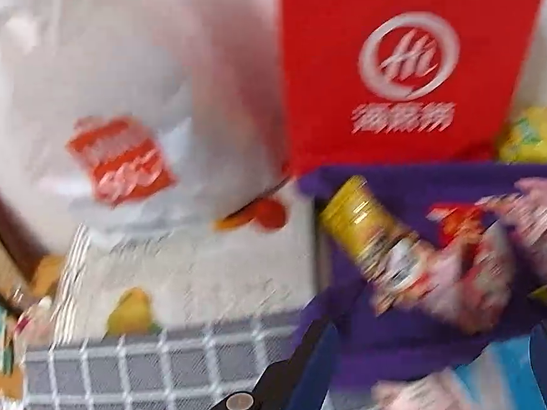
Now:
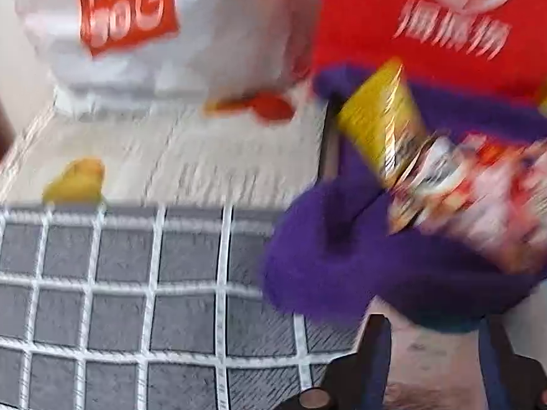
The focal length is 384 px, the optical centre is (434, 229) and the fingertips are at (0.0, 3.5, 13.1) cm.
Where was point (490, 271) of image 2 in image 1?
[456, 336]
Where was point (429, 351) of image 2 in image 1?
[426, 395]
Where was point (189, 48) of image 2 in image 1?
[190, 191]
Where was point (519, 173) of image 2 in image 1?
[467, 254]
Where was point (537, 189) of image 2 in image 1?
[485, 261]
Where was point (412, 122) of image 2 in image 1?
[378, 225]
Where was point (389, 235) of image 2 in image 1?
[376, 317]
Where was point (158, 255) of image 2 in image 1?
[216, 364]
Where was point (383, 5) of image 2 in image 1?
[338, 115]
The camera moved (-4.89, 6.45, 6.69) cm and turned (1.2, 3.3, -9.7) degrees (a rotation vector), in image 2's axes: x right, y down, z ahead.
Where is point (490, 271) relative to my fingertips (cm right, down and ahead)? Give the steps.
In image 1: (456, 336)
Lens distortion: small
With the camera's turn undone = (456, 336) rotated by (-1.2, -3.3, 9.7) degrees = (415, 345)
Parallax in x = 415 - 490 = -75 px
Pixels from centre = 415 - 434 = -19 px
Depth = (focal length * move right - pixels from centre * move ahead) / parallax = (384 * (-4.89) - (-19) * 6.69) / (-75) = (-1877.76 - (-127.11)) / (-75) = -1750.65 / (-75) = 23.3 cm
Right of the camera = (x - centre x) * depth / focal length = (490 - 434) * 23.3 / 384 = 3.4 cm
Down from the camera = (y - centre y) * depth / focal length = (271 - 229) * 23.3 / 384 = 2.5 cm
Offset = (right, down, depth) - fingertips = (3.4, 2.5, 23.3) - (0.0, 3.5, 13.1) = (3.4, -1.0, 10.2) cm
Between the fingers? no
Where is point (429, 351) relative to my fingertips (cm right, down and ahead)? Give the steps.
In image 1: (426, 395)
Lens distortion: too large to triangulate
Depth by eye ~ 17.3 cm
Right of the camera ~ -0.2 cm
Down from the camera ~ 5.7 cm
Offset = (right, down, depth) - fingertips = (-0.2, 5.7, 17.3) - (0.0, 3.5, 13.1) = (-0.2, 2.2, 4.2) cm
Between the fingers? no
